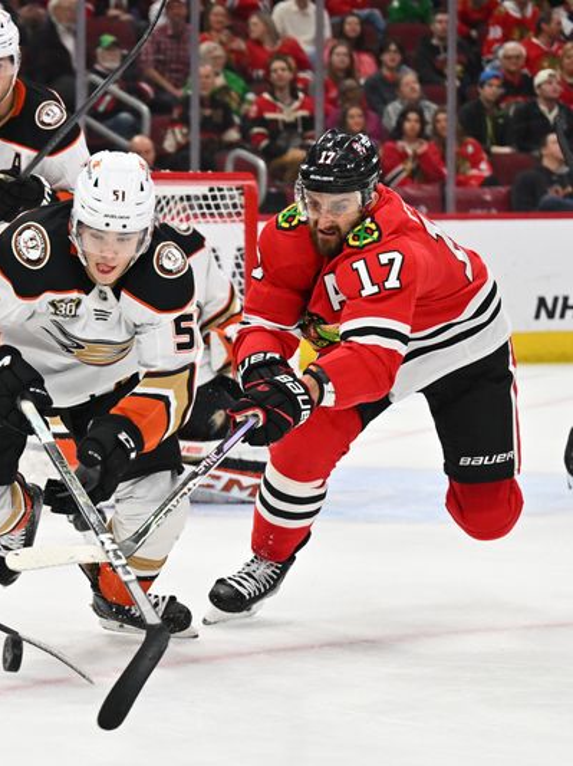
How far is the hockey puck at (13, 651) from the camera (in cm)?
628.7
